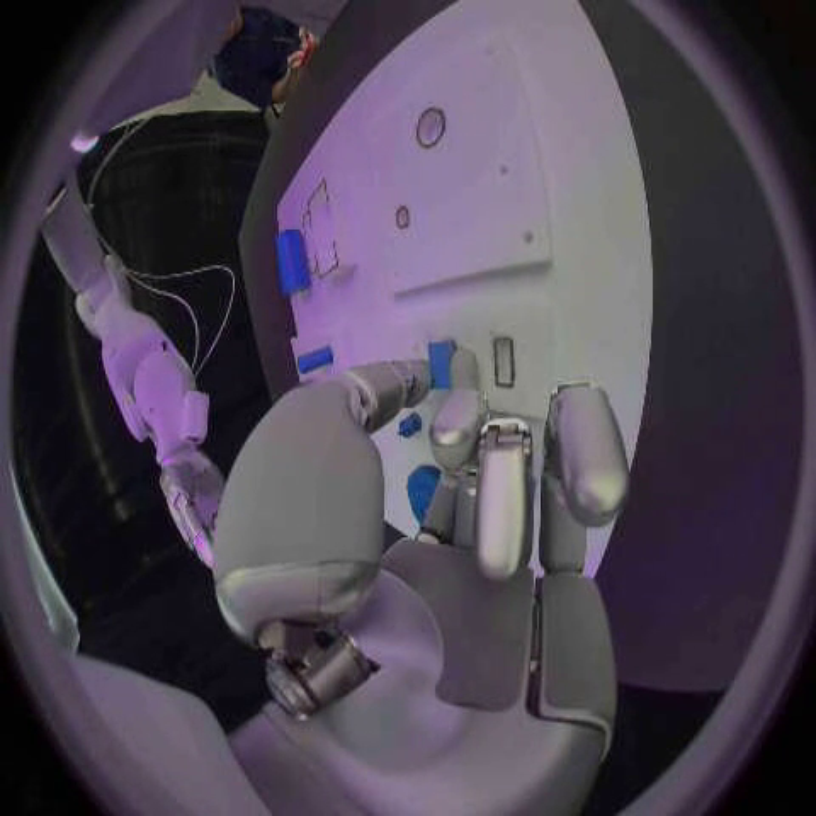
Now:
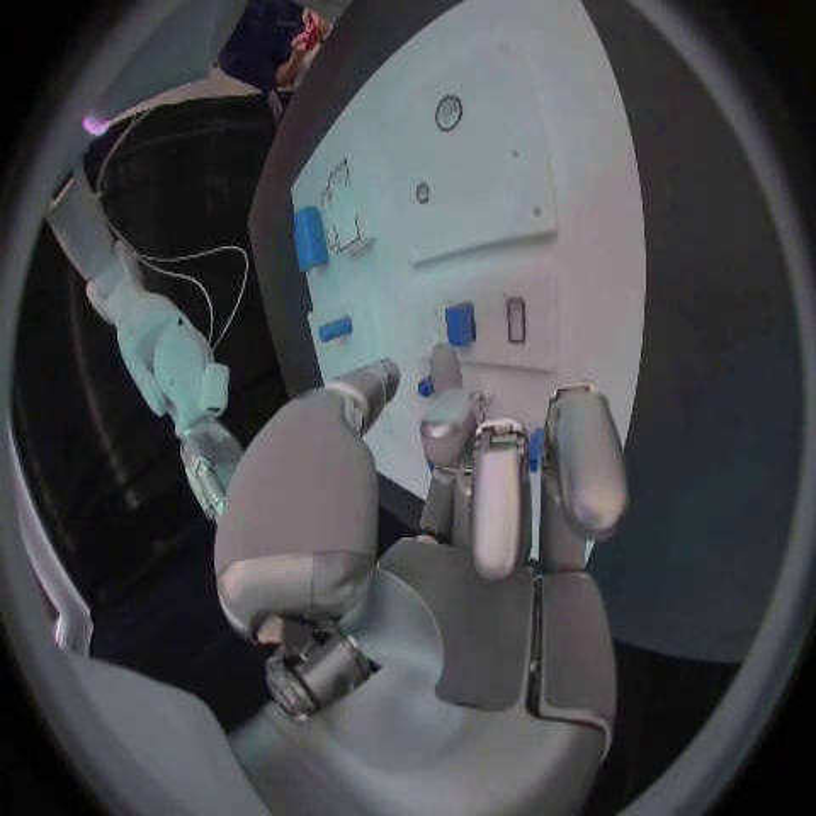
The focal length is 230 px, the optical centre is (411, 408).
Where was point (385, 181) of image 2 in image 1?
[365, 203]
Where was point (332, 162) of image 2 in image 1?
[313, 182]
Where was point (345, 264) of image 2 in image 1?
[327, 291]
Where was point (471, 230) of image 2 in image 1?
[455, 259]
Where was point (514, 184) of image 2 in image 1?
[502, 206]
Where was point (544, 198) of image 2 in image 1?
[537, 221]
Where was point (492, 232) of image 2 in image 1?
[477, 261]
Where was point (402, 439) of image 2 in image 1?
[386, 475]
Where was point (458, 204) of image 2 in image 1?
[440, 230]
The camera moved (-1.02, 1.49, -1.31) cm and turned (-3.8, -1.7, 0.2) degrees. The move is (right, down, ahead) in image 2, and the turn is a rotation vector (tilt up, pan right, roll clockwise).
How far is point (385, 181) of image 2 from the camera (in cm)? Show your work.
Same point in image 1: (365, 203)
Lens distortion: too large to triangulate
Depth ≈ 15.6 cm
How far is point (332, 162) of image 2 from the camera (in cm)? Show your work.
Same point in image 1: (313, 182)
Lens distortion: too large to triangulate
Depth ≈ 18.7 cm
